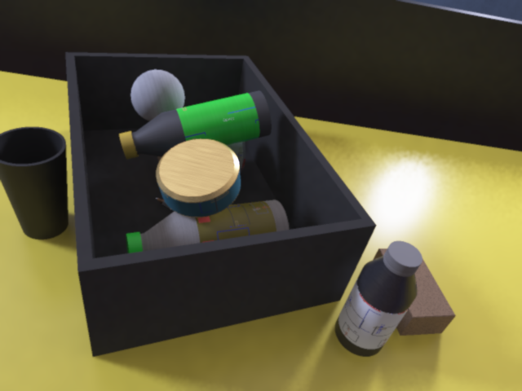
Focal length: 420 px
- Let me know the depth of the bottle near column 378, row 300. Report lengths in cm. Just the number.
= 36.8
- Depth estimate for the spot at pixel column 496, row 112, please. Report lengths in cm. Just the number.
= 90.9
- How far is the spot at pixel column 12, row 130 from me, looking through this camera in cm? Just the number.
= 42.6
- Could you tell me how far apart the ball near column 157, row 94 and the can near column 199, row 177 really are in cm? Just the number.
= 15.2
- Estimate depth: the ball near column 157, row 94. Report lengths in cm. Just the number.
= 50.5
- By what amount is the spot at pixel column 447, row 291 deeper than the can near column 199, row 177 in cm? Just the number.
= 9.2
